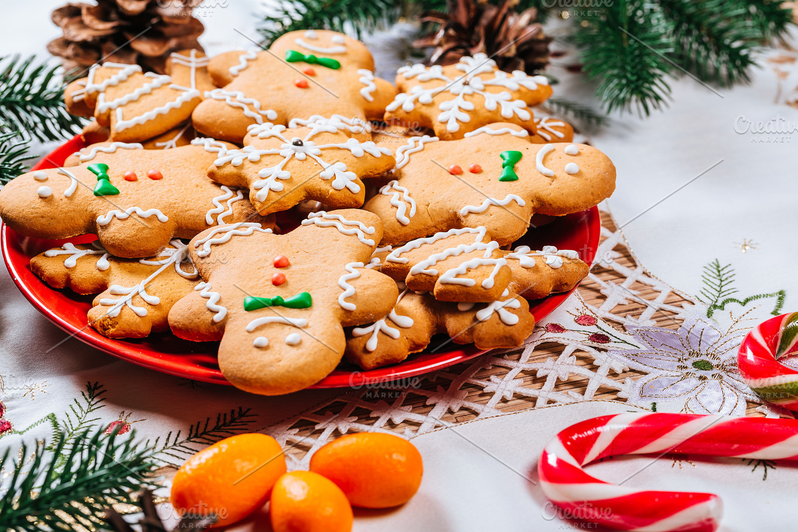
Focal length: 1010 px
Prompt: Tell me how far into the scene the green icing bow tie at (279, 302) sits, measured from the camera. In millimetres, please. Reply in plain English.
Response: The range from the camera to the green icing bow tie at (279, 302) is 403 mm.

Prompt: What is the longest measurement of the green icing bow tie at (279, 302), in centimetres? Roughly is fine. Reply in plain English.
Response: Tip to tip, the green icing bow tie at (279, 302) measures about 3 cm.

